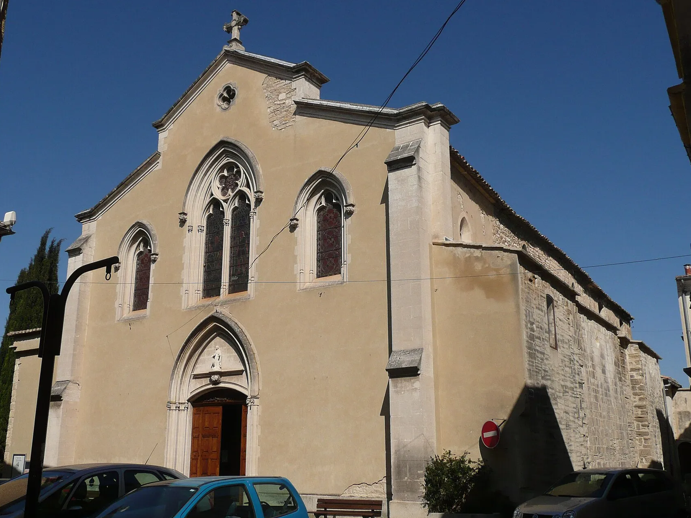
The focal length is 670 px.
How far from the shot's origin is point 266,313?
16524mm

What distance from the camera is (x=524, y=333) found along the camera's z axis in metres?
13.3

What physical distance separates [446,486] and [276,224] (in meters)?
7.89

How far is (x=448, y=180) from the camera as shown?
1515 cm

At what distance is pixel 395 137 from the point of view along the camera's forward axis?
1530cm

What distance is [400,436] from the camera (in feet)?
42.7

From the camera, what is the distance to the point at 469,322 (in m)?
13.7

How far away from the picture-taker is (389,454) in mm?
13647

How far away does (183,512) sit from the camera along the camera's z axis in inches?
262

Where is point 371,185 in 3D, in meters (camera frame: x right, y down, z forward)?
(0.61, -1.70, 15.43)

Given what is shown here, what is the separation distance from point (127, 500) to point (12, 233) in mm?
11085

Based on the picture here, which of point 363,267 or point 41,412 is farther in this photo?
point 363,267

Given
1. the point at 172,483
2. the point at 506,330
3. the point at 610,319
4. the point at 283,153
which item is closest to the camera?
the point at 172,483

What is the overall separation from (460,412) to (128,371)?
1025 cm

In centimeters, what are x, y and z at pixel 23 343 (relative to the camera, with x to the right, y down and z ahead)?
(-1071, 281, 2190)

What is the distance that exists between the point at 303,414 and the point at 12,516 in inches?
313

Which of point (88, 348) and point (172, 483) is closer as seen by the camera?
point (172, 483)

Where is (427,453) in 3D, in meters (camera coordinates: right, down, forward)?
(1.56, 3.69, 12.71)

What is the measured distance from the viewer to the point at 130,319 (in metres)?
19.4

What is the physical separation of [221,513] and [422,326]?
7.26 m

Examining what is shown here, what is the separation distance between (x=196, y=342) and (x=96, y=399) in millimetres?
4191

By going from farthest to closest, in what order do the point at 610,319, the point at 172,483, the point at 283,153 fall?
1. the point at 610,319
2. the point at 283,153
3. the point at 172,483

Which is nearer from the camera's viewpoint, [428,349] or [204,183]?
[428,349]
